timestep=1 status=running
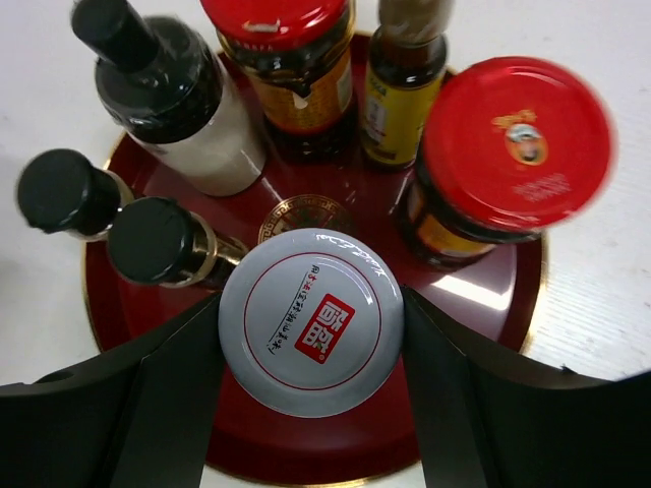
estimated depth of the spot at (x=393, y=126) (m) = 0.219
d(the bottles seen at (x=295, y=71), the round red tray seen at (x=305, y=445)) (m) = 0.221
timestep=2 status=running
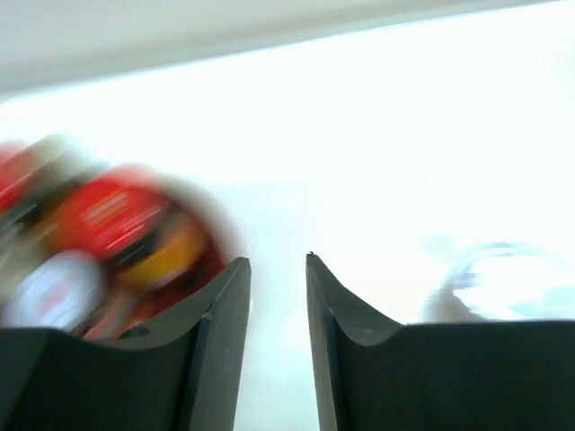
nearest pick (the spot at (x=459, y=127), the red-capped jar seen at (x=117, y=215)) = red-capped jar seen at (x=117, y=215)
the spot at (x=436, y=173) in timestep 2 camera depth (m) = 0.371
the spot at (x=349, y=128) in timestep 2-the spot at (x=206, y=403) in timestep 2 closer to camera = spot at (x=206, y=403) in timestep 2
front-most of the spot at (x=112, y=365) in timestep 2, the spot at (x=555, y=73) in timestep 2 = spot at (x=112, y=365) in timestep 2
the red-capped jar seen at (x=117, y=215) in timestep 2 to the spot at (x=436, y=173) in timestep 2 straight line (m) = 0.306
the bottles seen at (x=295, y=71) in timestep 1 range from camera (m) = 0.181
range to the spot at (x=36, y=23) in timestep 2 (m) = 0.467
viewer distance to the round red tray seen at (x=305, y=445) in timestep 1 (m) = 0.256
